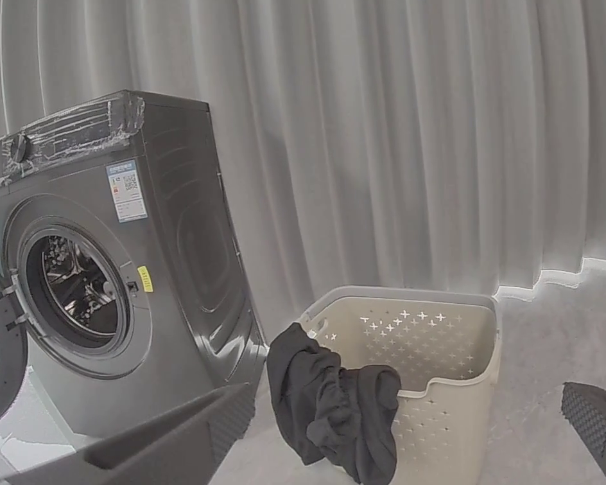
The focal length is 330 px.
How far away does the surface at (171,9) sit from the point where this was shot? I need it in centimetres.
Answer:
93.7 cm
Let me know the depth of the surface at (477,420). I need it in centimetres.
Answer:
42.9 cm
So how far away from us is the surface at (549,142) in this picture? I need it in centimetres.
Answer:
94.0 cm
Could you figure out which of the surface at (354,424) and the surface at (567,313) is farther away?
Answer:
The surface at (567,313)
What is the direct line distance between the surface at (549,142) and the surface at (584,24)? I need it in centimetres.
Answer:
47.5 cm
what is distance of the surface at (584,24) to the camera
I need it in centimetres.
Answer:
74.0 cm
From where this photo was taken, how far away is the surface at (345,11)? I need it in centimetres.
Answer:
85.0 cm
